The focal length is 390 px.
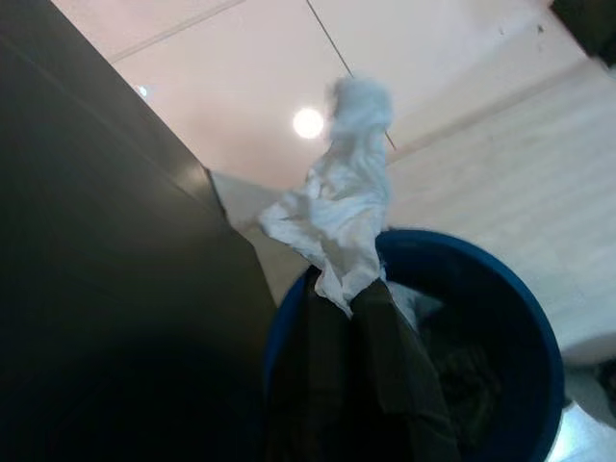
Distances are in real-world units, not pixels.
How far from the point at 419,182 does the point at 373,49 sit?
1.048ft

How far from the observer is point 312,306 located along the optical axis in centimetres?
7.4

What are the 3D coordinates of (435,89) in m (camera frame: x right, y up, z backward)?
(0.251, 0.286, -0.790)

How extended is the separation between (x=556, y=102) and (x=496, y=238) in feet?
0.965

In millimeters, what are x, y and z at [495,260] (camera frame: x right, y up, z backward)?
(194, -31, -412)

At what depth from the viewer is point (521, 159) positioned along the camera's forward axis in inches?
28.30

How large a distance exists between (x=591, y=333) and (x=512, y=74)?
0.505 metres

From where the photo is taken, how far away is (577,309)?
63.4 cm

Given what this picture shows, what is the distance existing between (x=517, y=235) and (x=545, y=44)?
1.370 ft

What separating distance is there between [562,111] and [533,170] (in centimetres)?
13.1

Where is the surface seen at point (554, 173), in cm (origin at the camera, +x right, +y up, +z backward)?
(44.0, 10.4, -70.3)

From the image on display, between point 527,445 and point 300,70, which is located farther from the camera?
point 300,70

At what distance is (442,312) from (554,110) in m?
0.479

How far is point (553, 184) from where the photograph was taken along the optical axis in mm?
699

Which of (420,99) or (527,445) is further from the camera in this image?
(420,99)

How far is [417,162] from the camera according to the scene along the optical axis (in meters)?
0.742

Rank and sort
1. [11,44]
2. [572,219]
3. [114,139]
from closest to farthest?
[11,44] < [114,139] < [572,219]

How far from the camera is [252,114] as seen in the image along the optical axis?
824 mm

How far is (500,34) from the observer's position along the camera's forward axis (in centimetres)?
81.0

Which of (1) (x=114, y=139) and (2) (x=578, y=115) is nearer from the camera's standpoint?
(1) (x=114, y=139)

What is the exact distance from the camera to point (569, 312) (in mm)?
634

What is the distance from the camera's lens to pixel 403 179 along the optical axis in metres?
0.735

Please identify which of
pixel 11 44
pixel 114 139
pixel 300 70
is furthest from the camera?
pixel 300 70
